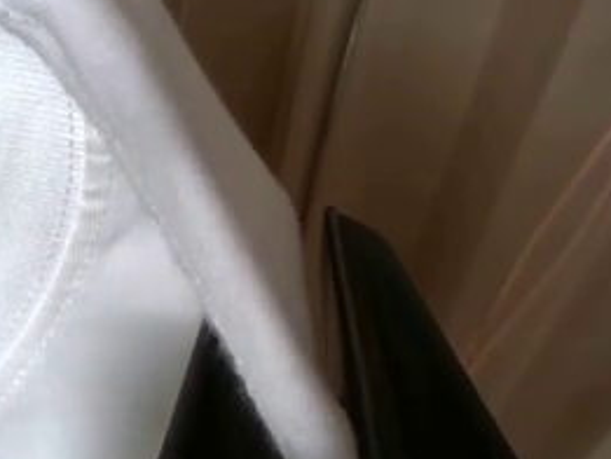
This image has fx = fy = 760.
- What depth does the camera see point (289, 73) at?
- 33.5 inches
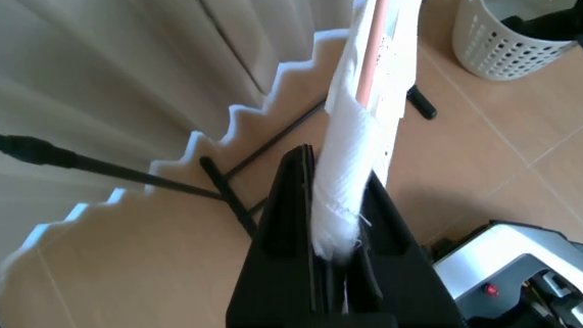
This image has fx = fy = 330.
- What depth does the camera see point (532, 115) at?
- 43.2 inches
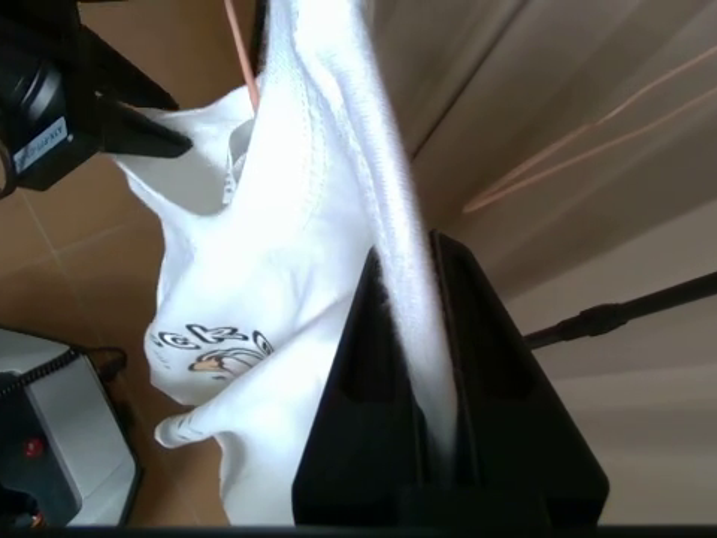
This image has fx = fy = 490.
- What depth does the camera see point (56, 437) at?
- 32.0 inches
